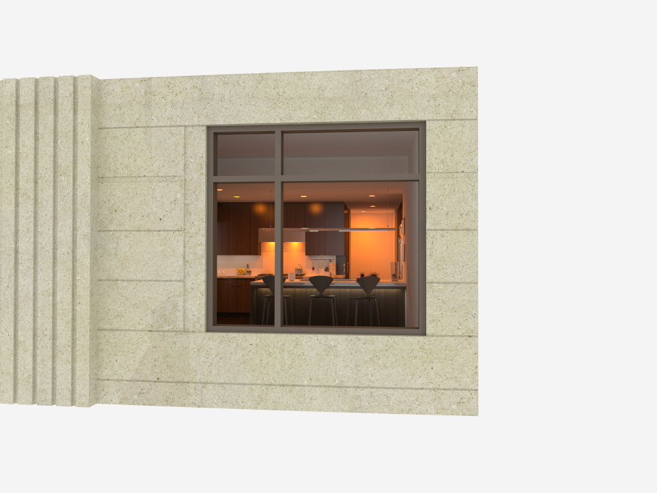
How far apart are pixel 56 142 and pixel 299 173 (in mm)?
4066

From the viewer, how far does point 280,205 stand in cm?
601

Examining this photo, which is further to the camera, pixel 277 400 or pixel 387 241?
pixel 387 241

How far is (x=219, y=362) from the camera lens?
5985mm

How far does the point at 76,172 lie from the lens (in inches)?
240

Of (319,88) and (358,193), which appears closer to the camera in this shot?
(319,88)

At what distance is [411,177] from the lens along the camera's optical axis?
5872 millimetres

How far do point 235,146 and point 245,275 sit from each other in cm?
492

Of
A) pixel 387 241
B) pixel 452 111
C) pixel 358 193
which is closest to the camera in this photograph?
pixel 452 111

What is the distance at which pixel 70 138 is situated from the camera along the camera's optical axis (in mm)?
6066

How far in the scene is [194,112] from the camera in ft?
19.8

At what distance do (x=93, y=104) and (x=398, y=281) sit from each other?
6.06 meters

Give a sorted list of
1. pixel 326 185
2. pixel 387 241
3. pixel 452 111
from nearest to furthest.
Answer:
pixel 452 111, pixel 326 185, pixel 387 241

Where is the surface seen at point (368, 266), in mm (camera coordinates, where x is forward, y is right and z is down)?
(16589, 1169, 589)

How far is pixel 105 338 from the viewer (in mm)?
6150

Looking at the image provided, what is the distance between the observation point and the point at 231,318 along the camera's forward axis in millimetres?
12343

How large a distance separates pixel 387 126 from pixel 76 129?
3.31m

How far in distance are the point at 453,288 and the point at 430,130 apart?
1617mm

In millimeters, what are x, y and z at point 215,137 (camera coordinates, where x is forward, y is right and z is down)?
(6192, -1225, -1183)

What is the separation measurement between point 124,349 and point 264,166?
4.25 m

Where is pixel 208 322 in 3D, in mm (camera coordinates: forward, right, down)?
(6083, -1286, 813)

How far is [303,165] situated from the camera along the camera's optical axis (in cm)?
936
